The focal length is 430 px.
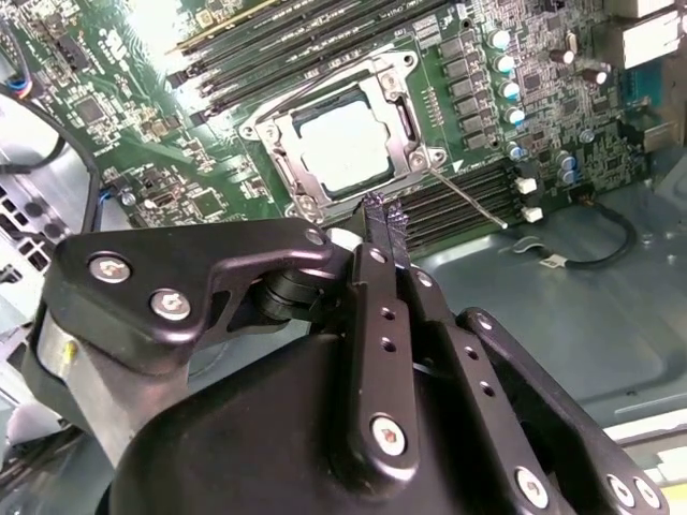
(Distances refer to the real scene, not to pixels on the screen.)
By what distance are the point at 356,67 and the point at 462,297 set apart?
139 mm

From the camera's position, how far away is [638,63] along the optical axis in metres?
0.194

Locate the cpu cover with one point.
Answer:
(281, 145)

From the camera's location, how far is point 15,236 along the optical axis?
26.1 cm

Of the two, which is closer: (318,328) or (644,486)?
(644,486)

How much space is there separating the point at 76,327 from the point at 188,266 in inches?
0.82

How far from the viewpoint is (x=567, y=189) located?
258 millimetres

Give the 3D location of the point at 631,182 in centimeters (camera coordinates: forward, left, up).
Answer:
(25.6, -17.6, 4.4)

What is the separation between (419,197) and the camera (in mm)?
258

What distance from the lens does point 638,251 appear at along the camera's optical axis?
21.5 cm

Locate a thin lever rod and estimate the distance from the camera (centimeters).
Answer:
(487, 214), 26.2 centimeters

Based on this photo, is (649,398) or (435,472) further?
(649,398)

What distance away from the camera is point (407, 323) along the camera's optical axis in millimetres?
93

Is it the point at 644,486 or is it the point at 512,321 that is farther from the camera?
the point at 512,321

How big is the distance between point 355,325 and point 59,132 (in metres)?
0.227

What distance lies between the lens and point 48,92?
0.225m

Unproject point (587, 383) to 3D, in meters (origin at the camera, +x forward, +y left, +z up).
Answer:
(0.176, -0.102, -0.053)

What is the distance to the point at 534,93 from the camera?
0.747 ft

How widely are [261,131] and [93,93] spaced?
9.1cm
